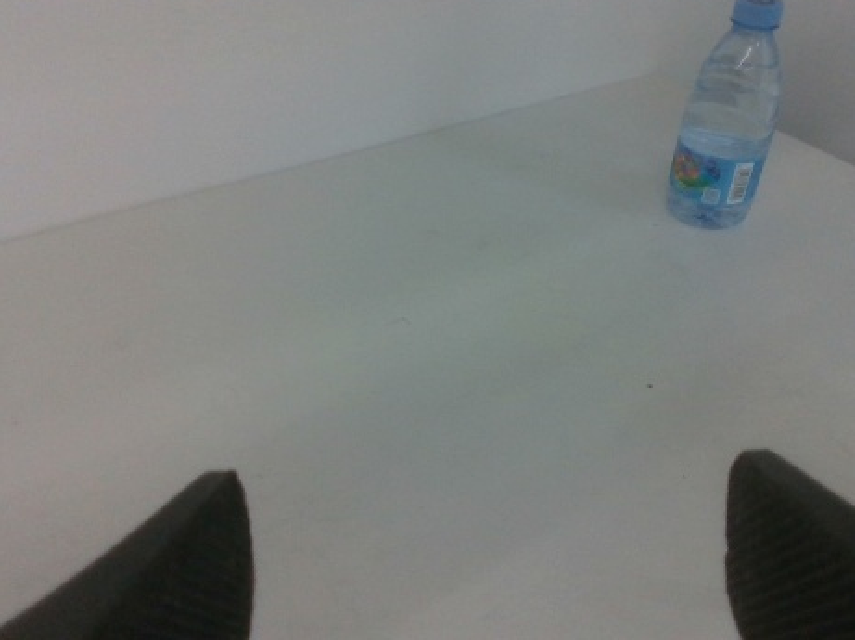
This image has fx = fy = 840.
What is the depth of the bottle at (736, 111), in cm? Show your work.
True size ≈ 6.0 cm
Endpoints: (690, 98), (773, 123)
Size in the image = sqrt((773 - 690)^2 + (123 - 98)^2) = 87 px
Depth = focal length * true size / size in the image = 840 * 6.0 / 87 = 57.9 cm
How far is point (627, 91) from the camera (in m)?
0.855
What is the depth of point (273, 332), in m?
0.515
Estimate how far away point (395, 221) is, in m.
0.628
